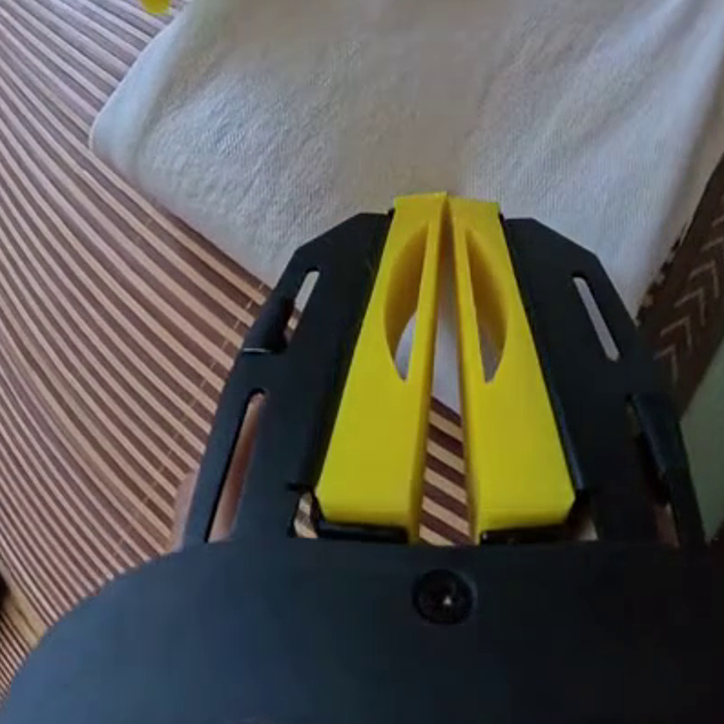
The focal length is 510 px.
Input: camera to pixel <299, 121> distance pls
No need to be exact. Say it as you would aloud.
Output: twenty-four centimetres
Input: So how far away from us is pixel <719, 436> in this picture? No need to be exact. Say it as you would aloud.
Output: twenty-five centimetres
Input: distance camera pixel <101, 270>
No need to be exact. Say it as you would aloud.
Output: thirty-four centimetres
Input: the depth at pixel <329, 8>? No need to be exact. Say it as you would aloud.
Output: twenty-three centimetres
